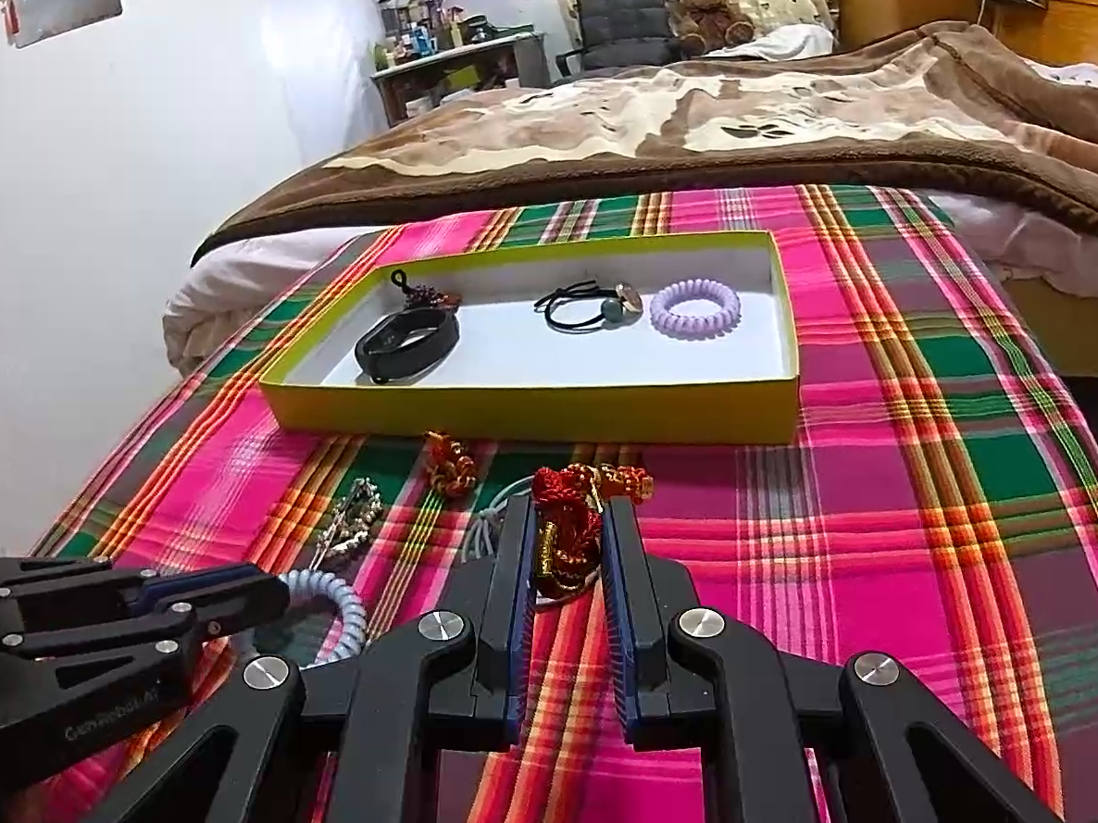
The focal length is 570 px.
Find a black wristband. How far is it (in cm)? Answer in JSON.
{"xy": [400, 357], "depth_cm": 31.3}
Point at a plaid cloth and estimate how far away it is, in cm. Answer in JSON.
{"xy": [945, 520], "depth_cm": 17.2}
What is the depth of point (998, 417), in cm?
20.1
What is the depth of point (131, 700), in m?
0.090
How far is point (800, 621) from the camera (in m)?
0.158
